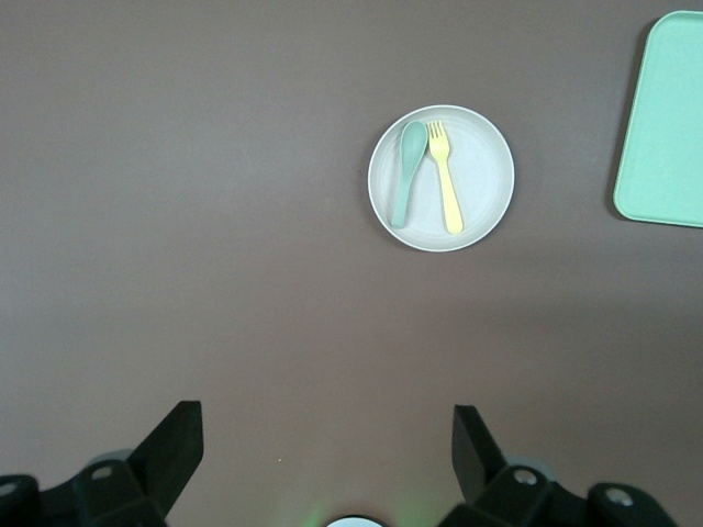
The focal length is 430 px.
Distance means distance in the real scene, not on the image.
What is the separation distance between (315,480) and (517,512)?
68.7cm

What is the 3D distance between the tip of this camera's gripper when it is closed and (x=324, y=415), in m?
0.55

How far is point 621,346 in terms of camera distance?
62.4 cm

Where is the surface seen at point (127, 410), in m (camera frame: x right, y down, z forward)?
(-0.384, 0.240, 0.715)

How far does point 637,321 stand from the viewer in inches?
24.28

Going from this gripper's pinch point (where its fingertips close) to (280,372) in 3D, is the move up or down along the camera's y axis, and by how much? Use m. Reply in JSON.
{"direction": "down", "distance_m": 0.105}

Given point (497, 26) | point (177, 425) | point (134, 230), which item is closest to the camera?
point (177, 425)

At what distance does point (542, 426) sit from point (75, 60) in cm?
89.8

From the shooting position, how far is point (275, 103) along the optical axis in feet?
2.02

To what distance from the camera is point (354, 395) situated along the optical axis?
0.68 metres

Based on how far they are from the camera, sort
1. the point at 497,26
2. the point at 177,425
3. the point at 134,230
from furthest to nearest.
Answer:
the point at 134,230 → the point at 497,26 → the point at 177,425

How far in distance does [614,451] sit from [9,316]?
3.285 feet

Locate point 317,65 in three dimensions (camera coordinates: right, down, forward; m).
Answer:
(-0.052, -0.288, 0.601)

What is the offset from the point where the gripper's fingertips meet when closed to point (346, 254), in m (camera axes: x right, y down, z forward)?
(-0.002, -0.083, 0.477)

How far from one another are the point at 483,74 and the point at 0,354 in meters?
0.90

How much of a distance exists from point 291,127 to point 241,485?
1.941 feet

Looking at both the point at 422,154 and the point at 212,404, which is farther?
the point at 212,404

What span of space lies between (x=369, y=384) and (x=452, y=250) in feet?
0.80

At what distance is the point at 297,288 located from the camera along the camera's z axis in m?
0.66

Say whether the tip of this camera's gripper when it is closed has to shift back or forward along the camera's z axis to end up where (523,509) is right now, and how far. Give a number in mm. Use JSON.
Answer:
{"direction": "back", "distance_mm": 70}

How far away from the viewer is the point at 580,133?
0.58 m

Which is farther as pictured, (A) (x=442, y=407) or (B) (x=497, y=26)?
(A) (x=442, y=407)

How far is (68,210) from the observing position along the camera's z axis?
668mm

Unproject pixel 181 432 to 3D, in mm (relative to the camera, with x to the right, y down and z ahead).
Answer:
(-54, 51, 133)

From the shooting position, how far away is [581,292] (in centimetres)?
61.8

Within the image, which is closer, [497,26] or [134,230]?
[497,26]

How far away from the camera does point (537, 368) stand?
0.64 m
